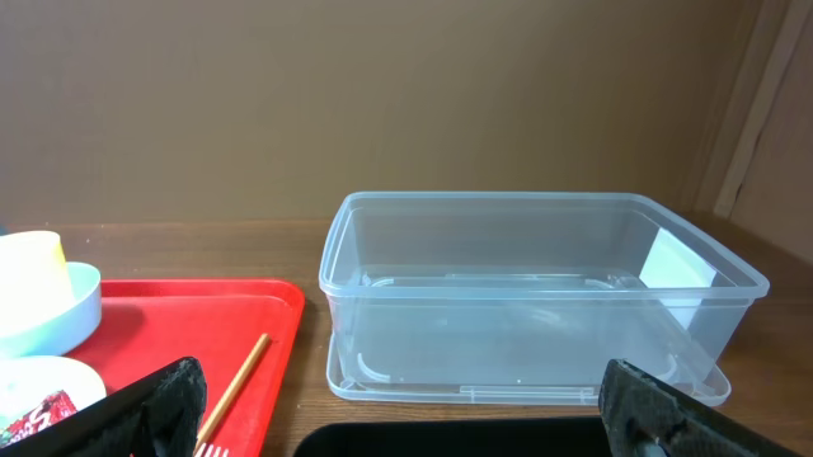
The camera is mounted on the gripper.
Prompt: What's the distance to the tub from the camera position? I need it in cm. Leave out the unit.
Response: 27.2

Prompt: the tub, width
I need it in cm. Leave out the unit.
Response: 28.7

